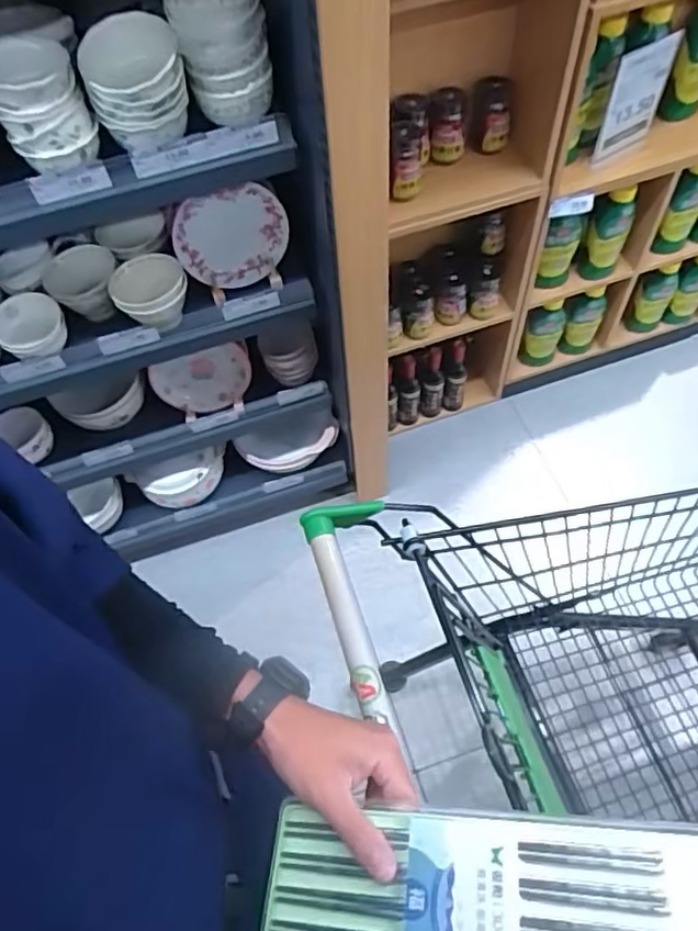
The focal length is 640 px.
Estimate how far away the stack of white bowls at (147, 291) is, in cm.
115.0
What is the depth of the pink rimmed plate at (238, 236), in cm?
116.6
